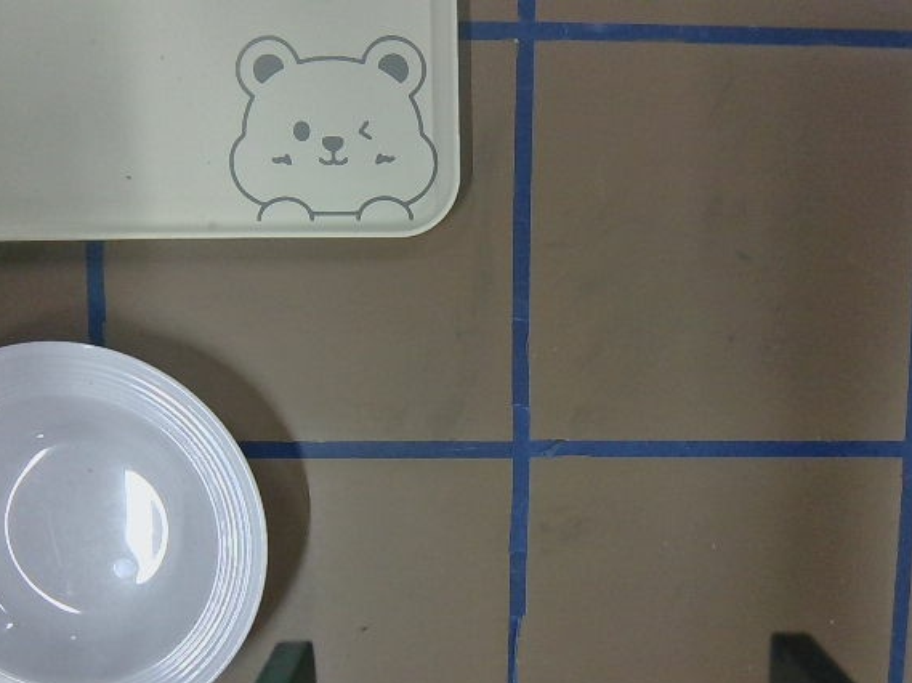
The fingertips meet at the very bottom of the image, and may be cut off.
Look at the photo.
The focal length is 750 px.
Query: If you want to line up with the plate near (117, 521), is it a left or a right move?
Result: Left.
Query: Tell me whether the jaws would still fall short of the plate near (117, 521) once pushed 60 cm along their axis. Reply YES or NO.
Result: NO.
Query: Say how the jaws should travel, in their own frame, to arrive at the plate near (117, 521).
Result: Left by 22.4 cm / down by 5.2 cm / forward by 26.7 cm.
